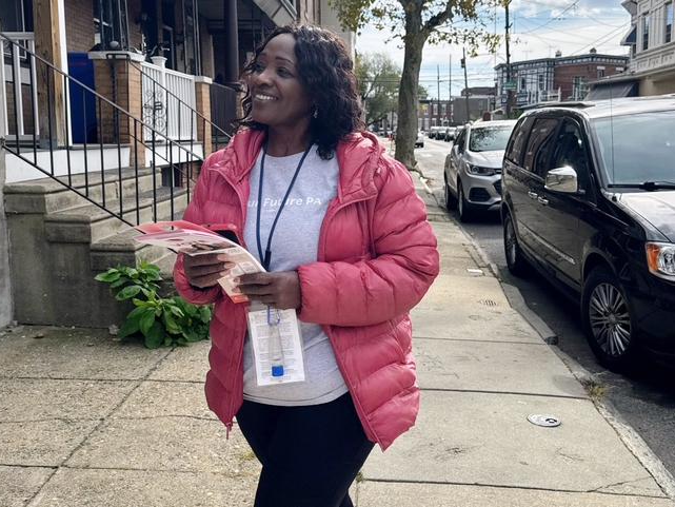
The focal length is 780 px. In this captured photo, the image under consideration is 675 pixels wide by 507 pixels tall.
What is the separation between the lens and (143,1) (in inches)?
575

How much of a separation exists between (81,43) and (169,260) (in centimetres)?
640

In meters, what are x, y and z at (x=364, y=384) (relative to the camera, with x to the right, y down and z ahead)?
(0.07, 0.34, 2.04)

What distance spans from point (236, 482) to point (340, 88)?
6.46 feet

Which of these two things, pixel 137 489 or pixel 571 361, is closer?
pixel 137 489

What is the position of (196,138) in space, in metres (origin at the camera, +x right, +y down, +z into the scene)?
(-2.21, -1.80, 12.20)

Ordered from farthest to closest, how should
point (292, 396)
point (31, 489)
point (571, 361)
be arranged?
point (571, 361) > point (31, 489) > point (292, 396)

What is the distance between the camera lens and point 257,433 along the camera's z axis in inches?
86.3

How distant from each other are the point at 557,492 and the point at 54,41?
22.8ft

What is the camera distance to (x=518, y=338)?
591 centimetres

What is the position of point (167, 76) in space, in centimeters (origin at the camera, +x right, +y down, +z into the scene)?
(-238, -248, 1091)

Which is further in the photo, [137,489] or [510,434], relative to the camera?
[510,434]

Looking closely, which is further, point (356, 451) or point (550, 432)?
point (550, 432)

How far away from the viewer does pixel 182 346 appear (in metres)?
5.39

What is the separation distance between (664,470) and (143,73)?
7.57 m

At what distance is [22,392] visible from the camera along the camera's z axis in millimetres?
4496

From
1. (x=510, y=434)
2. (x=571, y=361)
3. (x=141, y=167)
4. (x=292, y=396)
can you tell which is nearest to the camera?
(x=292, y=396)

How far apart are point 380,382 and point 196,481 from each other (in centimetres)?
170

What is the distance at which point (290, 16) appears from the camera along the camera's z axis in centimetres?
1872

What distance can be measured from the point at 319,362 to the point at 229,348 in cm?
27

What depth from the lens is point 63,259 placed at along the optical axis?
5.78 metres

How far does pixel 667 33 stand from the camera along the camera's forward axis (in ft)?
117

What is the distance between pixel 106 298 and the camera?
5743mm
